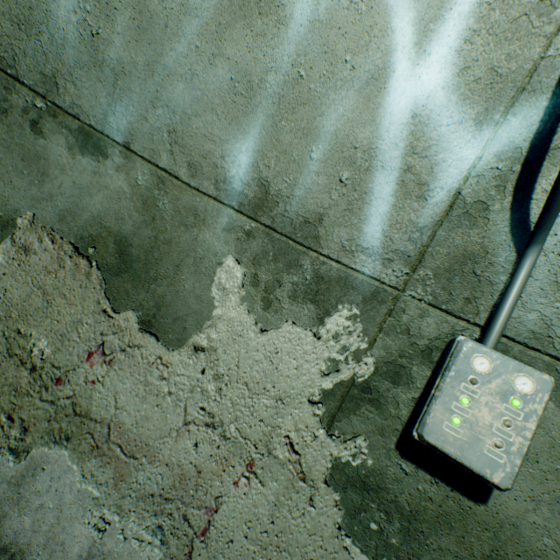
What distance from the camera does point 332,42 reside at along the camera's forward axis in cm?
112

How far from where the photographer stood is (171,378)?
4.52 ft

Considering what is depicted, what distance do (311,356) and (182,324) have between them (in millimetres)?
659

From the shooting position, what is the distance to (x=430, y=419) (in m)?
0.95

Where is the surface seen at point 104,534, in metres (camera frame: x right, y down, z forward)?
(-0.82, 1.18, 1.30)

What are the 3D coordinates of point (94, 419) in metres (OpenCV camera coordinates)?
(-0.91, 0.69, 1.38)

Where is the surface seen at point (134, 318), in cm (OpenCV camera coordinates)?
(-74, 20, 143)

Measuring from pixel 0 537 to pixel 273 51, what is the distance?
2553mm

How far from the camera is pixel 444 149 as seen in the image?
1.08m

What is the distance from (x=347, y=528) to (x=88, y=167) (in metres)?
2.01

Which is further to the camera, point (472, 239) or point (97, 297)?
point (97, 297)

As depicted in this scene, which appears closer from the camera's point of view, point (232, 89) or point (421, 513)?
point (421, 513)

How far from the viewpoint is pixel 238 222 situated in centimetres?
139

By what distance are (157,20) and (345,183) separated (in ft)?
3.59

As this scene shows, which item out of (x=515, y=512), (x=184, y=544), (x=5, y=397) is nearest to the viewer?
(x=515, y=512)

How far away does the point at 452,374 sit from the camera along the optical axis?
0.96m

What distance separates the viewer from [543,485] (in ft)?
3.07

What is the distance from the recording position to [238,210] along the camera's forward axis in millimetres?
1384

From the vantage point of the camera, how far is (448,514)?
1.01 m

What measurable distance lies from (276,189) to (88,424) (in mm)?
1472

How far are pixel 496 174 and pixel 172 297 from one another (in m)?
1.48

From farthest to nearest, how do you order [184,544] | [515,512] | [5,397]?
1. [5,397]
2. [184,544]
3. [515,512]

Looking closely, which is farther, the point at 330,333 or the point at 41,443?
the point at 41,443
